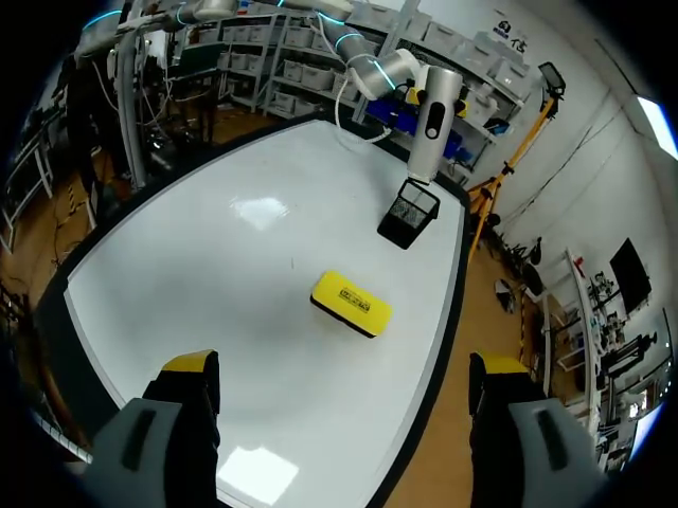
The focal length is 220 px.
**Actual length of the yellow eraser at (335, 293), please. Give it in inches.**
4.3 in

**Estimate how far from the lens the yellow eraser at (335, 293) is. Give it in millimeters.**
296 mm

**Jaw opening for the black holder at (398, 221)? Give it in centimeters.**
7.1 cm

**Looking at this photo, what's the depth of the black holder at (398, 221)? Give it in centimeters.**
39.6 cm

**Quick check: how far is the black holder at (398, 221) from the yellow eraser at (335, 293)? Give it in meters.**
0.189 m

